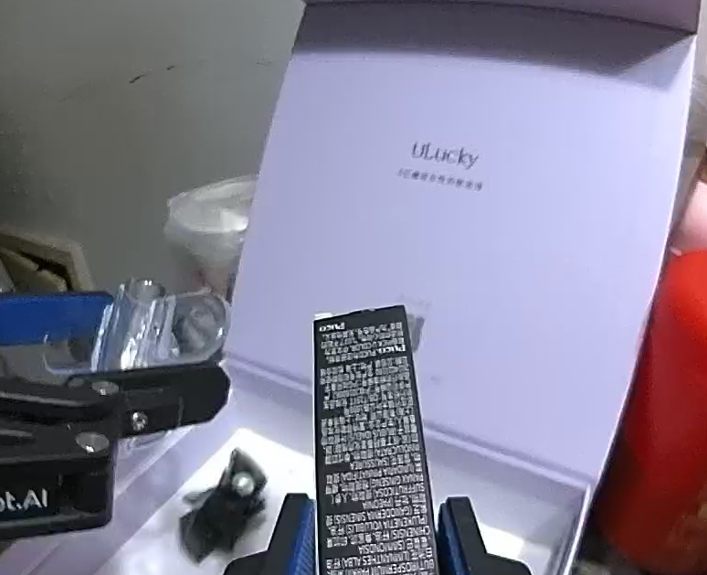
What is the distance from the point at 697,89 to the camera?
223mm

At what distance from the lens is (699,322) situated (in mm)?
195

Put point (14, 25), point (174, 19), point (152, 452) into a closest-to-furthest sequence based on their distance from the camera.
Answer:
point (152, 452) < point (174, 19) < point (14, 25)

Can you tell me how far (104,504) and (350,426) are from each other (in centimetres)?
5.8

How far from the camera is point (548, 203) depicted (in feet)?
0.81

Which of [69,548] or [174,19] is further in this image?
[174,19]

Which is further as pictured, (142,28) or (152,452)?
(142,28)

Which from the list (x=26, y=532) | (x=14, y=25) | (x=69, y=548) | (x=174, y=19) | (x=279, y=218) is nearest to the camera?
(x=26, y=532)

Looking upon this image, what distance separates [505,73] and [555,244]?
90 millimetres

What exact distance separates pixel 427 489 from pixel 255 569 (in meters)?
0.04

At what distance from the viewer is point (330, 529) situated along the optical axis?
0.354 ft

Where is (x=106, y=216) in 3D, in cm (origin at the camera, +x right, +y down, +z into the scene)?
(-37.3, -11.6, 79.2)

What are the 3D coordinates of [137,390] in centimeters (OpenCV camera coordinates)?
(-5.7, 2.6, 13.8)

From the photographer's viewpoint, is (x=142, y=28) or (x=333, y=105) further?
(x=142, y=28)

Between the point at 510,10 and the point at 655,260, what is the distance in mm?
147

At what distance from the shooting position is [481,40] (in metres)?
0.27

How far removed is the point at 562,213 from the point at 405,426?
16.1 cm

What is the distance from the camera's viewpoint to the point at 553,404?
243 millimetres

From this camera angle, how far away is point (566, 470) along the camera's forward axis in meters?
0.24

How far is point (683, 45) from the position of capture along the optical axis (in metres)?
0.22

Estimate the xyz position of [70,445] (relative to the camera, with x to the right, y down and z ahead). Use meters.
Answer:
(-0.056, 0.029, 0.097)

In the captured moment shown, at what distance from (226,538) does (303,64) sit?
0.27m

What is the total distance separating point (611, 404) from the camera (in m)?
0.23
